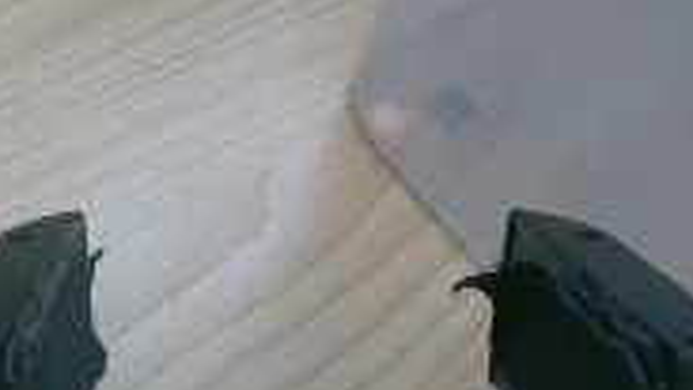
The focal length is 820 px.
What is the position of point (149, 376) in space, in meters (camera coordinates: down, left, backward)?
(0.038, 0.042, -0.167)

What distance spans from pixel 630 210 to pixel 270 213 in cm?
7.9

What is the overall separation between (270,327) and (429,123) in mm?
59

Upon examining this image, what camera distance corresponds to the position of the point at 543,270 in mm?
100

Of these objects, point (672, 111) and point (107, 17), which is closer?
point (672, 111)

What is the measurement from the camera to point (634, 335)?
3.34 inches

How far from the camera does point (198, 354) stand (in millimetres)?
173

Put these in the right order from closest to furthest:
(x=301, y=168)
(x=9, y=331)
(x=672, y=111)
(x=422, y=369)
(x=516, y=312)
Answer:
(x=9, y=331), (x=516, y=312), (x=672, y=111), (x=422, y=369), (x=301, y=168)

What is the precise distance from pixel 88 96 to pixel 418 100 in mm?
80

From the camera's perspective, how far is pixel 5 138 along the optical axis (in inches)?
7.45

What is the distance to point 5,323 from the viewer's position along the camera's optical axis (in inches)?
3.06

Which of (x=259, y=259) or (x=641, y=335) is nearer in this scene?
(x=641, y=335)

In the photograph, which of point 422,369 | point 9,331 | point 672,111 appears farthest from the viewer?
point 422,369

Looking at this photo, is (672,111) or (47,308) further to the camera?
(672,111)

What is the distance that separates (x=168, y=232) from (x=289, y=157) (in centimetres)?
3.8

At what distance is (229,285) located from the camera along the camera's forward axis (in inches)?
7.22

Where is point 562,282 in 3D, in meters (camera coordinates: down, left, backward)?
(0.010, -0.024, -0.096)

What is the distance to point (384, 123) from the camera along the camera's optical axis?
20.7cm

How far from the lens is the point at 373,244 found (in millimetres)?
199

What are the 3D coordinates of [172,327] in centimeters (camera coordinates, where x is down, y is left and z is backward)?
(2.9, 3.8, -17.4)

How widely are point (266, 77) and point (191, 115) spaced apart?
0.079 ft

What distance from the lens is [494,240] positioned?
0.195 m

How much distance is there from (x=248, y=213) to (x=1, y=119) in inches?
2.50
